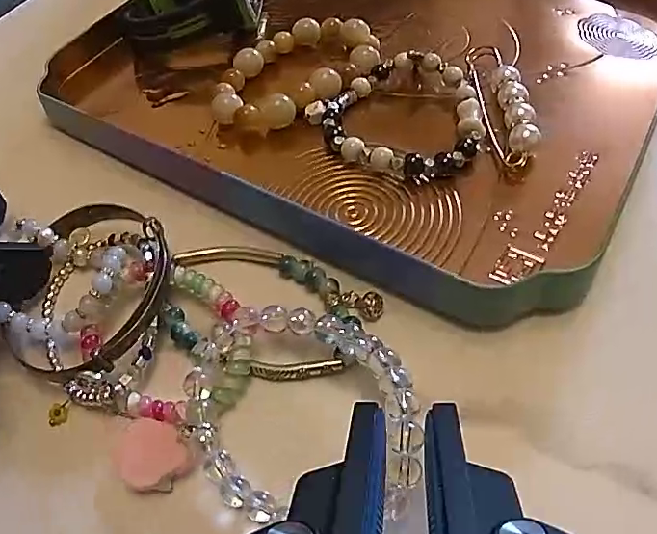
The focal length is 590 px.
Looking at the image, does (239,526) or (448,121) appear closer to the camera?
(239,526)

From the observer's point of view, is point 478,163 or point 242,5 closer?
point 478,163

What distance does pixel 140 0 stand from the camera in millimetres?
267

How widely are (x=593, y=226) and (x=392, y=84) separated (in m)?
0.101

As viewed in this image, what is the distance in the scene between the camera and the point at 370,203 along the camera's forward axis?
0.196 m

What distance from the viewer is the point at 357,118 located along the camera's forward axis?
0.735 ft

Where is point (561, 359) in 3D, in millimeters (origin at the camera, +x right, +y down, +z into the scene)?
(64, 26, 155)

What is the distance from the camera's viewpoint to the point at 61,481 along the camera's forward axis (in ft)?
0.487

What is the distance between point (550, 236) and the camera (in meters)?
0.179

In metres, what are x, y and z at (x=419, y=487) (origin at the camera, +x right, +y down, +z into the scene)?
(0.022, 0.055, 0.139)

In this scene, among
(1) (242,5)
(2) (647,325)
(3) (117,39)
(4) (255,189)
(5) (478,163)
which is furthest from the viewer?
(3) (117,39)

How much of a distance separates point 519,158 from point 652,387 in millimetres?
93

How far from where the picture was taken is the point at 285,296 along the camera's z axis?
0.178 meters

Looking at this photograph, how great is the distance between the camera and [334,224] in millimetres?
168

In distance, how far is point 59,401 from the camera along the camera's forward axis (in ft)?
0.538

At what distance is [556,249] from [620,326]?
0.106 feet

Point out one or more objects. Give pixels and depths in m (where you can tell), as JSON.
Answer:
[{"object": "pink charm", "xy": [148, 456], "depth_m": 0.150}, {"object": "black-and-white bead bracelet", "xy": [428, 133]}, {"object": "cream bead bracelet", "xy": [293, 75]}, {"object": "copper tray", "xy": [254, 200], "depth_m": 0.185}, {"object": "clear bead bracelet", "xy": [380, 374]}]

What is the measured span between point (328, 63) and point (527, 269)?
0.435 feet
